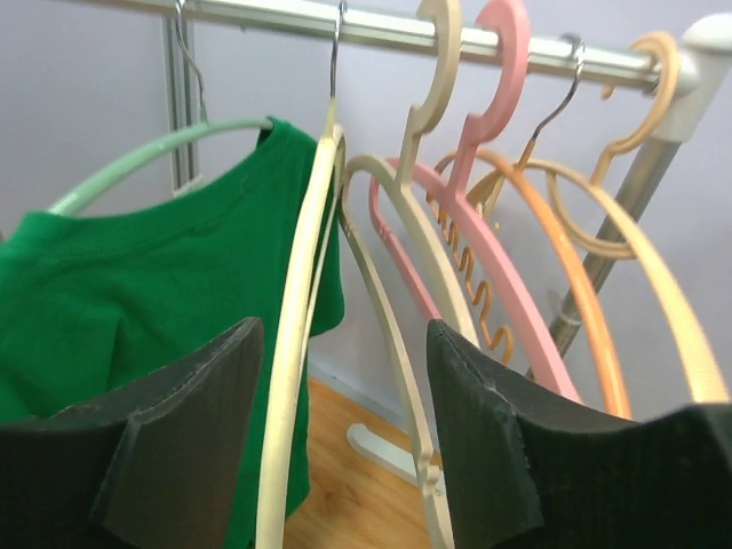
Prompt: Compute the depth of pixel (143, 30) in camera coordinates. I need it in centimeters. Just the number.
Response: 61.6

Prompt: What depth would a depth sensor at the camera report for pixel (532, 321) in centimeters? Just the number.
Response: 21.7

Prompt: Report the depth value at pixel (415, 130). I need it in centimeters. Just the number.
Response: 26.8

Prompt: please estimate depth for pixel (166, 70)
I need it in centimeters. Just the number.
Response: 66.0

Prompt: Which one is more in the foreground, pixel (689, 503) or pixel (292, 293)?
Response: pixel (689, 503)

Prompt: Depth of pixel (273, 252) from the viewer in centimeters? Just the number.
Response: 37.1

